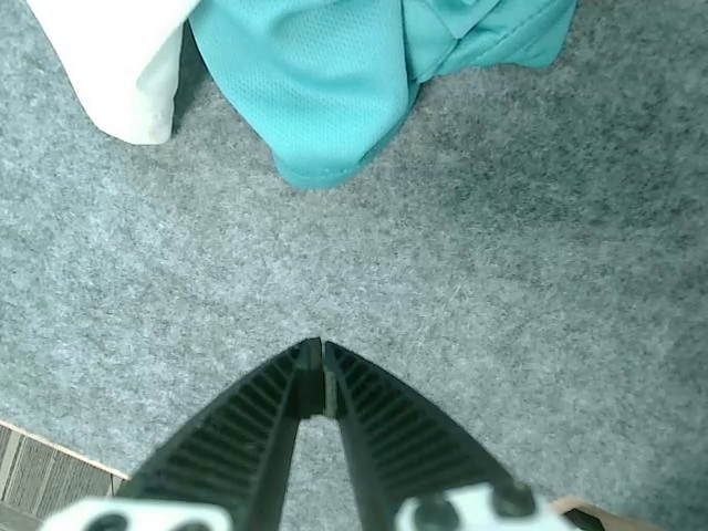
Please compute the straight-line distance between pixel [495, 179] and pixel [318, 63]. (in centimetres) Round it.
Answer: 8 centimetres
Which of pixel [318, 63] and pixel [495, 179] is at the greater distance from the camera?
Answer: Pixel [495, 179]
For this image, determine the depth of pixel [472, 329]. (in centimetres) Round it.
Answer: 20 centimetres
How far does pixel [495, 335] lie from the point of view of this shot? (in centimetres) Round it.
Answer: 20 centimetres
Figure out whether pixel [520, 82] or pixel [510, 356] is nearer the camera.
Answer: Pixel [520, 82]
